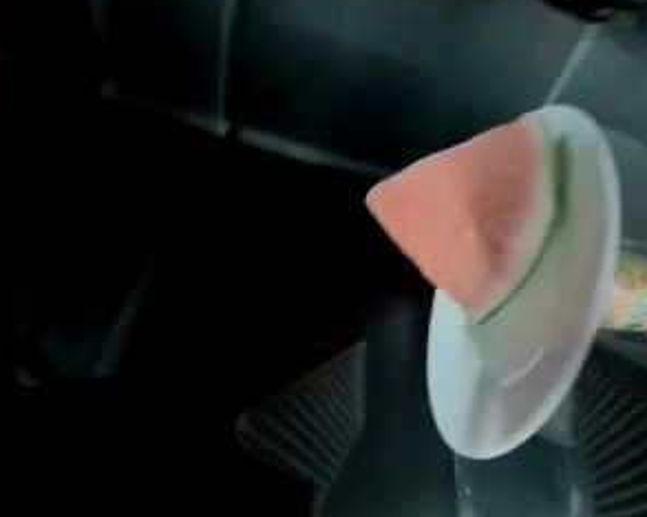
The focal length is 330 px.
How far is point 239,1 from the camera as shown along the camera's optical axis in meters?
0.19

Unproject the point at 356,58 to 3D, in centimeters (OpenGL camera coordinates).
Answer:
(1.3, 12.6, -19.3)

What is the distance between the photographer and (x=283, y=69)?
0.716 ft

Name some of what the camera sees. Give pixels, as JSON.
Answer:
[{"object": "plate", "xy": [513, 359]}]

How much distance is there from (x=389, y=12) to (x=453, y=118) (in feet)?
0.27

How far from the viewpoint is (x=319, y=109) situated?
0.765ft

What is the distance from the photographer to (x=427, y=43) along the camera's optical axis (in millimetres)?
169

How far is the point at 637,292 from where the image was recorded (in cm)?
17.0

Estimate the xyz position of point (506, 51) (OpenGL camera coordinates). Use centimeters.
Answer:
(10.2, 12.4, -15.3)

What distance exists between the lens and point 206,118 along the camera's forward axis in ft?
0.89

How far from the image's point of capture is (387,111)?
21.7cm

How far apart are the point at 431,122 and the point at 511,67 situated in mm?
68

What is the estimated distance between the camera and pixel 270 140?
267mm

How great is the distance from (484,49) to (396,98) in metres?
0.07
